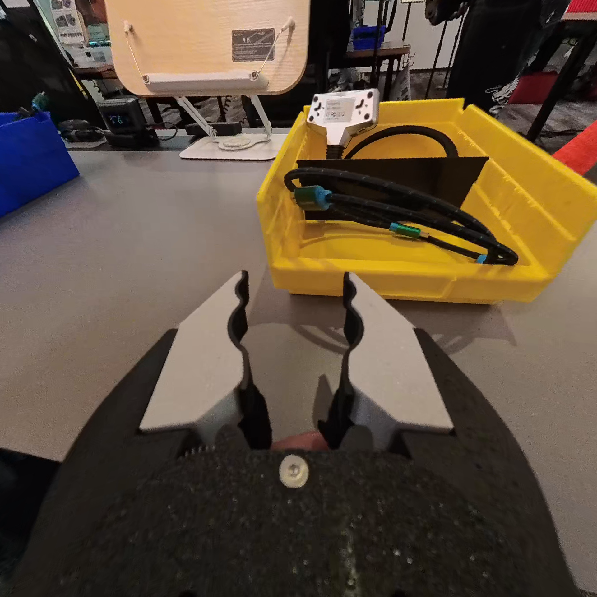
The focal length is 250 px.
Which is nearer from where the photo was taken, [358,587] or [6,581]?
[358,587]

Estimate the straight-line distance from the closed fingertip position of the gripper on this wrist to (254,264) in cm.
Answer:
14.4

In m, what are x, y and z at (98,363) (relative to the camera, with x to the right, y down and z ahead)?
(-0.168, 0.054, 0.210)

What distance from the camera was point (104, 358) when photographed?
212 mm

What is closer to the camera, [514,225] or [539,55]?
[514,225]

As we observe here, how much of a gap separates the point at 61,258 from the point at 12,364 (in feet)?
0.515

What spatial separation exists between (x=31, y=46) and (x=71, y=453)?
7.475 ft

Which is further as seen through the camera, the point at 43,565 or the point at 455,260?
the point at 455,260

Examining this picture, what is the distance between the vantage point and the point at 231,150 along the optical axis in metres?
0.545

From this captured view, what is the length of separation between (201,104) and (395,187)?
397.1cm

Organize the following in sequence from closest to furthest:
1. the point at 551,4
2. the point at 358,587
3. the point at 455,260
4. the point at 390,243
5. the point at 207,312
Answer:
1. the point at 358,587
2. the point at 207,312
3. the point at 455,260
4. the point at 390,243
5. the point at 551,4

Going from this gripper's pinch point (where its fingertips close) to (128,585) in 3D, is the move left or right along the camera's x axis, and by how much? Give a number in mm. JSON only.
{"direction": "left", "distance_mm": 24}

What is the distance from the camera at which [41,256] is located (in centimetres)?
32.2

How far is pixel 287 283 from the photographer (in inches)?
8.38

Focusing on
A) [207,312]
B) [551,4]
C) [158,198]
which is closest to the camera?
[207,312]

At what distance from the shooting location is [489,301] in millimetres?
209

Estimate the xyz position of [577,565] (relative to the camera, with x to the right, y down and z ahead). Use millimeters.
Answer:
(132, 126, 119)

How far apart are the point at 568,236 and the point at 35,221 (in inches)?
24.65

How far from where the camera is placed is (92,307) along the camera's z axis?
25.4 cm

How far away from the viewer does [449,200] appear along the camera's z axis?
29.0 cm

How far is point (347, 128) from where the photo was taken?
0.322 m

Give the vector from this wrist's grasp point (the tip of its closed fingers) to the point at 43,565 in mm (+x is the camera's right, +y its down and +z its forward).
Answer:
(-42, 60, -111)

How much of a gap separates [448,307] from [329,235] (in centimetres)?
15.5

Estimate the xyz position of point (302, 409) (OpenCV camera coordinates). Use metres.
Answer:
(0.003, 0.078, 0.175)

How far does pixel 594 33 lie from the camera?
5.169 feet

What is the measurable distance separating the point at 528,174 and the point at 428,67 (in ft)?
21.319

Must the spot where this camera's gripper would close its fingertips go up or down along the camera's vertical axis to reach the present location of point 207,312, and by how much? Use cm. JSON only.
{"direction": "down", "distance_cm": 2.1}
